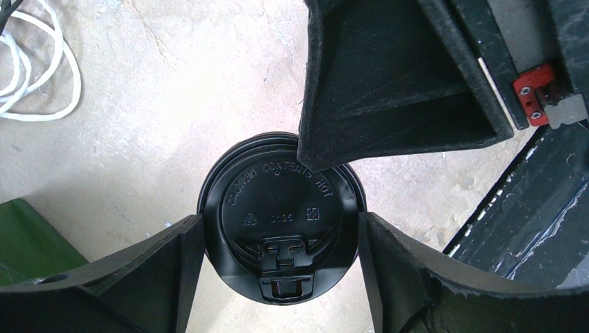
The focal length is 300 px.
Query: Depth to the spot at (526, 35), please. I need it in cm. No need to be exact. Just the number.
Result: 6
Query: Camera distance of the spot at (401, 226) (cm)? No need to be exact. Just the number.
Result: 28
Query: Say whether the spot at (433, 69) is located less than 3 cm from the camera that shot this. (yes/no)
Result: No.
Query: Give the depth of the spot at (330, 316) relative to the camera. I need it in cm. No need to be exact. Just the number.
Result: 29
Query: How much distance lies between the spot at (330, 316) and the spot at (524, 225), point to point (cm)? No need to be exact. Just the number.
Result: 20
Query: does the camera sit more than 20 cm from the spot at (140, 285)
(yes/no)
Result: No.
